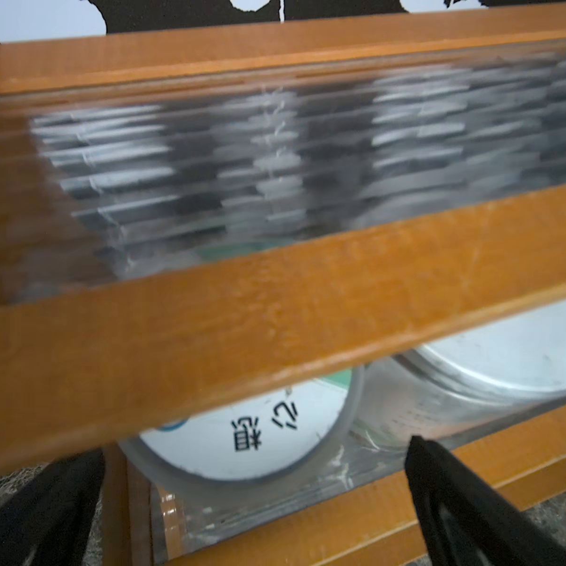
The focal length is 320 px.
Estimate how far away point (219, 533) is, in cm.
14.0
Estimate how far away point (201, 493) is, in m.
0.08
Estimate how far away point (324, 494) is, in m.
0.15
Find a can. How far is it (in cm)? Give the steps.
Position in the image: (248, 451)
Edge pixels: (154, 482), (352, 420)
Apparent span = sqrt((352 - 154)**2 + (482 - 420)**2) = 207 px
Physical span ~ 5.7 cm
Depth = focal length * physical span / apparent span = 320 * 5.7 / 207 = 8.8 cm
